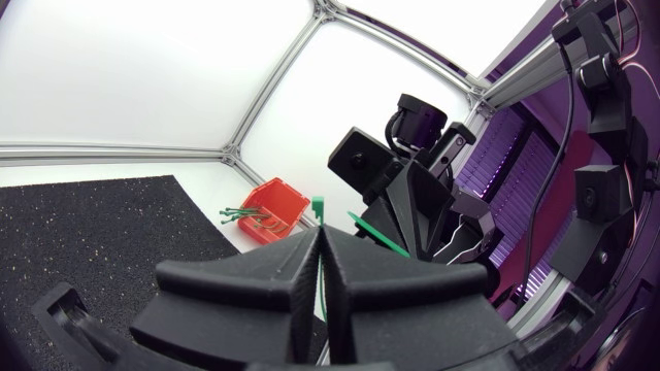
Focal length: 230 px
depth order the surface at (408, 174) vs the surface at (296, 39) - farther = surface at (296, 39)
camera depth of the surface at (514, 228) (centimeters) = 187.6
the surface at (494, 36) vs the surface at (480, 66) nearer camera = surface at (494, 36)
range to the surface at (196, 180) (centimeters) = 67.2
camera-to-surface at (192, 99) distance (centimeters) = 63.7
